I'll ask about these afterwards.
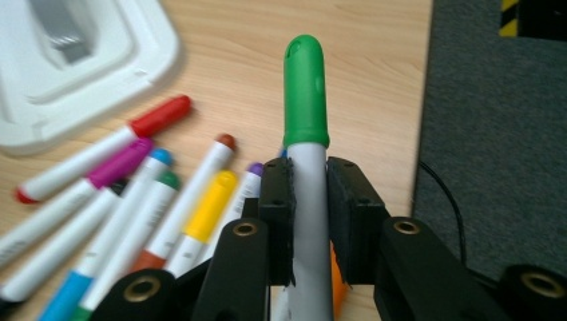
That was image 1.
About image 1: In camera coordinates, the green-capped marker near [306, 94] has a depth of 4.5 inches.
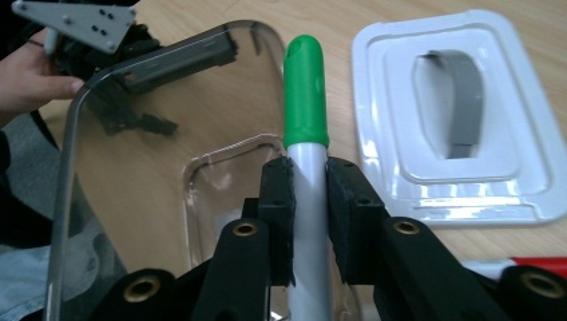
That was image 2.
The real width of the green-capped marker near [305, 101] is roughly 0.7 inches.
